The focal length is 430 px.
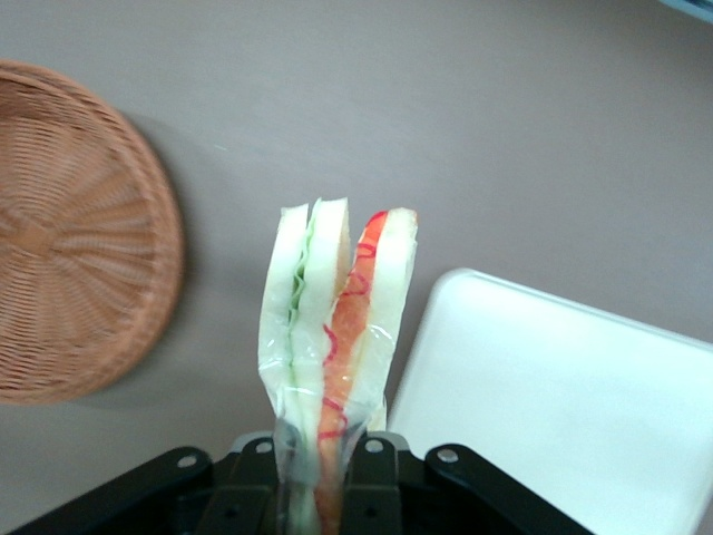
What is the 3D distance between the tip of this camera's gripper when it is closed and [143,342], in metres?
0.280

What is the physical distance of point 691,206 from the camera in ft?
1.462

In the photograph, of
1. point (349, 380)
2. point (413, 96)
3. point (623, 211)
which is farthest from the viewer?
point (623, 211)

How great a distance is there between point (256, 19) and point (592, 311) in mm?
441

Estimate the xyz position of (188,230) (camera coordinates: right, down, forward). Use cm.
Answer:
(-16.6, -4.2, 41.9)

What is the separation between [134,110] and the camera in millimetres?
401

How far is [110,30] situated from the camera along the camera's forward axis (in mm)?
391

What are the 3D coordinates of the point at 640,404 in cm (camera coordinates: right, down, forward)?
(30.7, 14.3, 47.0)

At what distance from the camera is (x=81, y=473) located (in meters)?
0.452

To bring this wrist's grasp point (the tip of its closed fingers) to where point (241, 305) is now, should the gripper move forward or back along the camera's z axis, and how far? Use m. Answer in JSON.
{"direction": "forward", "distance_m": 0.271}

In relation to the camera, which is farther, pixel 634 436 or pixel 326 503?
pixel 634 436

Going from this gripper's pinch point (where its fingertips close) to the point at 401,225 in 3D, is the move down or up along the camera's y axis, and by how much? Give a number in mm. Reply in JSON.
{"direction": "up", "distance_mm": 68}

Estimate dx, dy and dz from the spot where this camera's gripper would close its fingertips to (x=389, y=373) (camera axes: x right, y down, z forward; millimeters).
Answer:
(43, 53, 291)

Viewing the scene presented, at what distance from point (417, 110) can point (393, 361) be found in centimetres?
25.3

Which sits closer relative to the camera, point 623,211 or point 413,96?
point 413,96

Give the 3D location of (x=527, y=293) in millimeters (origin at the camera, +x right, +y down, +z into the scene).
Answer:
(174, 21, 447)

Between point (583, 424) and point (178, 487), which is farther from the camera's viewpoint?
point (583, 424)

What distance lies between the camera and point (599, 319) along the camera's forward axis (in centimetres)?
45.4

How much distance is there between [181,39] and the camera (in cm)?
39.6

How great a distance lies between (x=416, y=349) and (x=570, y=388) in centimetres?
17.6

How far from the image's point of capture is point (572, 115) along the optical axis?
1.395ft

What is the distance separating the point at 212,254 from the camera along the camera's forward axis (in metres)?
0.425

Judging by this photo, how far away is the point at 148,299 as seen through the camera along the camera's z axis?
399 millimetres

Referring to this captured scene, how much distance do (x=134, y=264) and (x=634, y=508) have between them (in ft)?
1.969

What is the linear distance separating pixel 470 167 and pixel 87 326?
408mm

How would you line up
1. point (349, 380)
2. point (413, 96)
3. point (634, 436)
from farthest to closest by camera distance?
point (634, 436), point (413, 96), point (349, 380)

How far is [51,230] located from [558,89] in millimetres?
502
